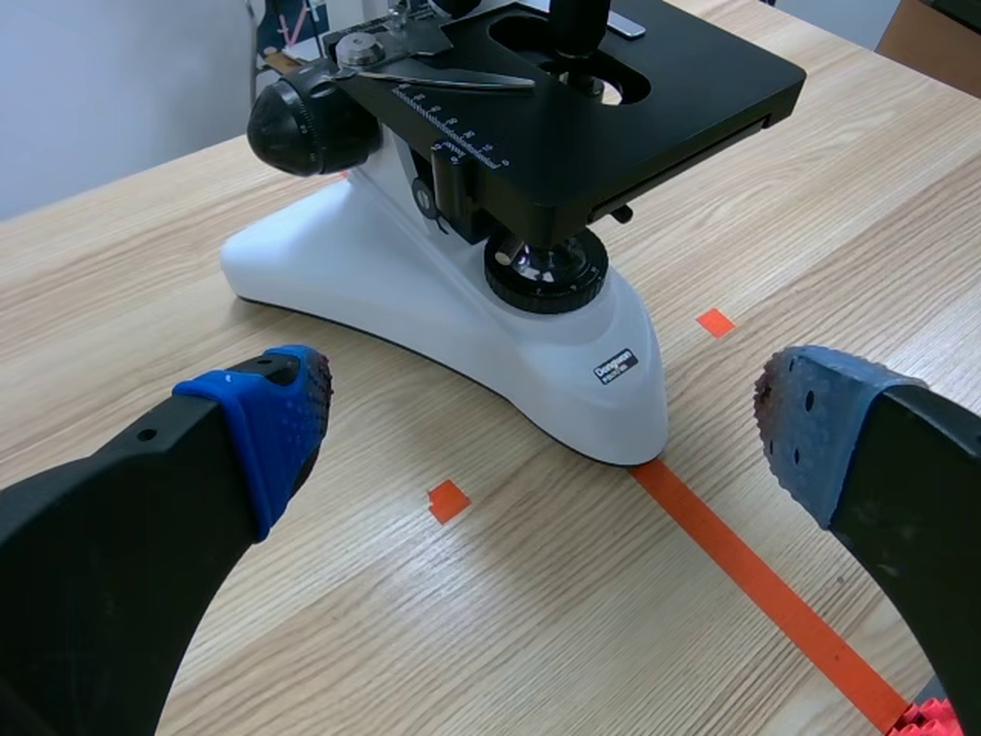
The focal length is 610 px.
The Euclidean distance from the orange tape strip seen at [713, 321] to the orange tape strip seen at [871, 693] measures 22.6 centimeters.
